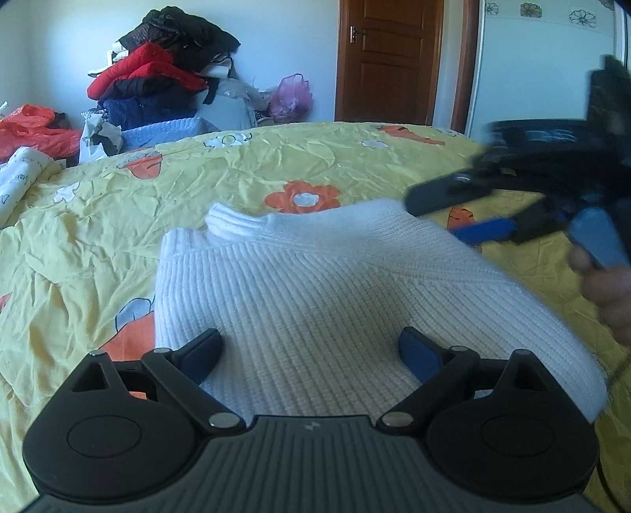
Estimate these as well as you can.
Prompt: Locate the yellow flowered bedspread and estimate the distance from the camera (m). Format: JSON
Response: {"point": [276, 165], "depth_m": 0.44}

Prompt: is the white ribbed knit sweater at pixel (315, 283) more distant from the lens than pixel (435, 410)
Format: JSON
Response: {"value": true}

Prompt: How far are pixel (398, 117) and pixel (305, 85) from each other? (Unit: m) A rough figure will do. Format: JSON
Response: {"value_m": 0.90}

